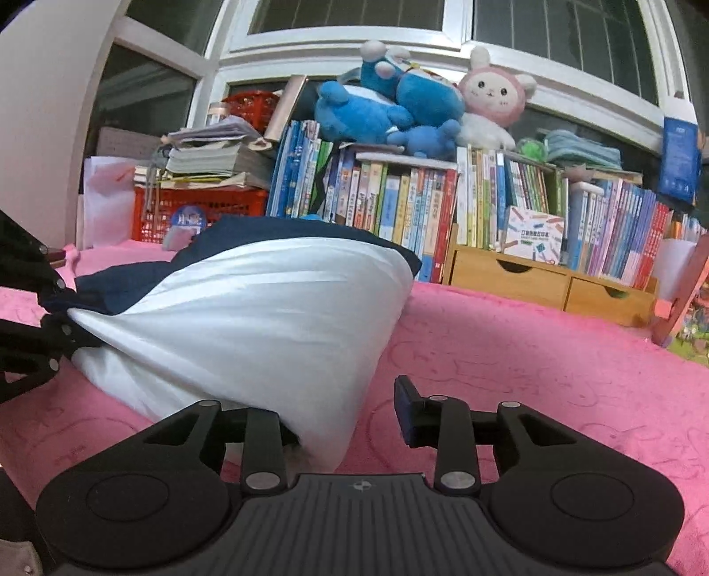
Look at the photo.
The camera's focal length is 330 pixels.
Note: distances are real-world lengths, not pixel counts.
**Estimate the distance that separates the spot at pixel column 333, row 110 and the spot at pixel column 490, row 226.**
39.0 cm.

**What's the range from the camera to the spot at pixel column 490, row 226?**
62.8 cm.

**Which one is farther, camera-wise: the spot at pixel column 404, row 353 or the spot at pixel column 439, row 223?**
The spot at pixel column 439, row 223.

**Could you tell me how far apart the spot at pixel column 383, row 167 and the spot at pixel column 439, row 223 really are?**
15.5 cm.

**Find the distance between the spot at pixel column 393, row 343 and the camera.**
30.0 cm.

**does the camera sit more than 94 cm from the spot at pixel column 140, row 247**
Nope.

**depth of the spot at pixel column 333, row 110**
57.4 cm.

